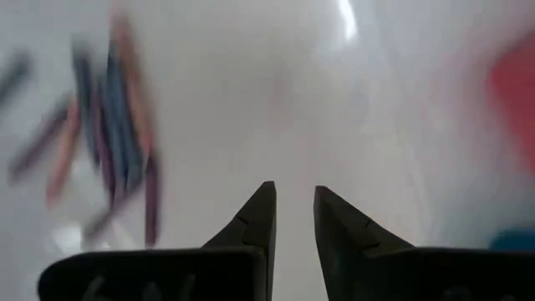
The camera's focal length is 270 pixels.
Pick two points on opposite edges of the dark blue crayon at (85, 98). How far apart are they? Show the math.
Real size ≈ 9.0 cm
Edge pixels: (79, 49), (94, 165)
Size in pixels = √((94 − 79)² + (165 − 49)²) = 117 px
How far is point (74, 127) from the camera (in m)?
0.20
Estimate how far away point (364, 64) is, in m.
0.17
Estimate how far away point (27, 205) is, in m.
0.24
